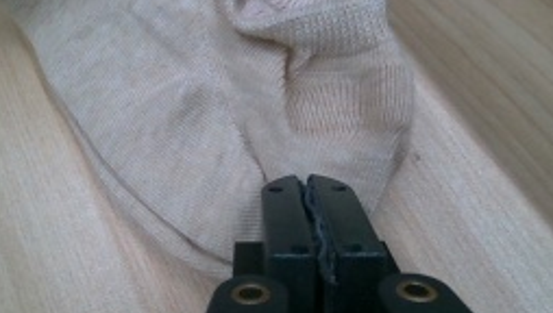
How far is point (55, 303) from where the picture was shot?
0.110m

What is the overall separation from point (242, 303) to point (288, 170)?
0.137 ft

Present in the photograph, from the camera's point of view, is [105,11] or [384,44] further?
[105,11]

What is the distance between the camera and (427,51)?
0.434 feet

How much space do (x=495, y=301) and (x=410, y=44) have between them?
70mm

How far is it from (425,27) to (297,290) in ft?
0.309

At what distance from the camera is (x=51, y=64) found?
12.6cm

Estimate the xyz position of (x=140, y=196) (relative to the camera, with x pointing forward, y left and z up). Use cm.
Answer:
(10.3, 3.0, -0.9)

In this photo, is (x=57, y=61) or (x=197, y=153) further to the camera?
(x=57, y=61)

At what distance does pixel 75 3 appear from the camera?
0.428 feet

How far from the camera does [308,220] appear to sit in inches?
3.21

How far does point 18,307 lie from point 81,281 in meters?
0.016

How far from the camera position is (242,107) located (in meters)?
0.107

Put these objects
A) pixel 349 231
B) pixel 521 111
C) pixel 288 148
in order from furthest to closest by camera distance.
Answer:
pixel 521 111, pixel 288 148, pixel 349 231

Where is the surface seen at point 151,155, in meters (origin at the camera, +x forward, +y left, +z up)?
(0.105, 0.028, 0.000)

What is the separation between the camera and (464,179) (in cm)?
11.8

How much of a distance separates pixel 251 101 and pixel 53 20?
6.6cm

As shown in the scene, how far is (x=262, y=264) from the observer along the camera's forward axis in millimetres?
74

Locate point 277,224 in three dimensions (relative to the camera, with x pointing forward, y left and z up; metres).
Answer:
(0.077, 0.000, -0.011)

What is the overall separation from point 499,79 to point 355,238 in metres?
0.080

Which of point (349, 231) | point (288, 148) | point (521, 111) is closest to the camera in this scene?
point (349, 231)

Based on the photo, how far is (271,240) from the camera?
73 millimetres
